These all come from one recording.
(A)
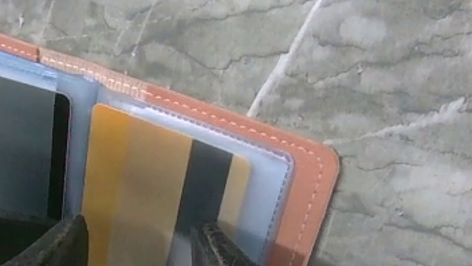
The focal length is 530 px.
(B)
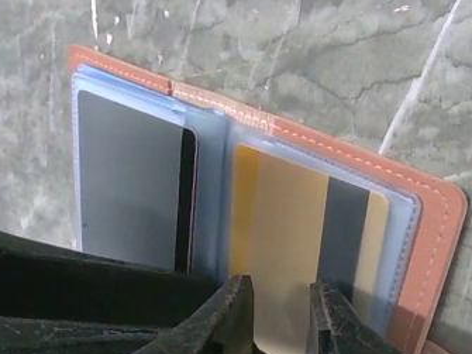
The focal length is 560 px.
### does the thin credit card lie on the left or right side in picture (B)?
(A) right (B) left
A

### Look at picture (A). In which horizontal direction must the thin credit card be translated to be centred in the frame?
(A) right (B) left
A

